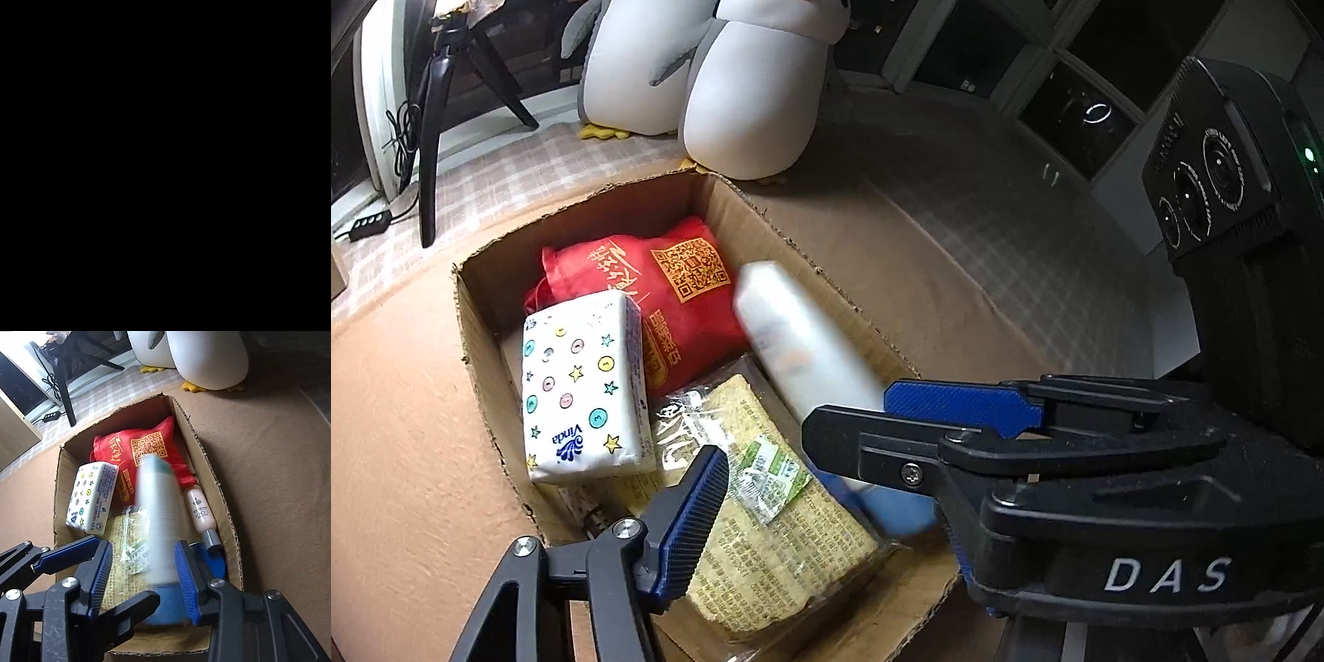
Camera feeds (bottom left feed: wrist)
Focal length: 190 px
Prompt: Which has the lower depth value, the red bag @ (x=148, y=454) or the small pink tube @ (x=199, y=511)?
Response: the small pink tube

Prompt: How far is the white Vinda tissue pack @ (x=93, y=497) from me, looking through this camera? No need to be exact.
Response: 0.19 meters

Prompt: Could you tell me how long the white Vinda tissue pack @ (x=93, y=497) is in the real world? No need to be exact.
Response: 0.08 meters

